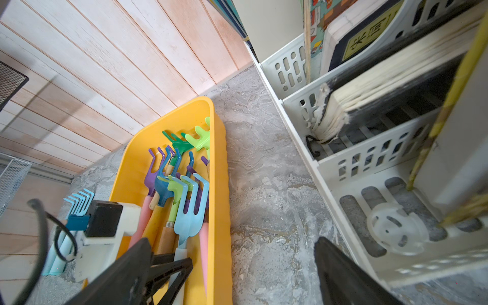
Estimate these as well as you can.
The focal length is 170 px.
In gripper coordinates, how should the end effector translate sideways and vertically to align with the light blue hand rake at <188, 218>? Left: 7.3 centimetres and down: 12.0 centimetres.
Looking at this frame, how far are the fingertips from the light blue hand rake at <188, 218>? Approximately 19.2 centimetres.
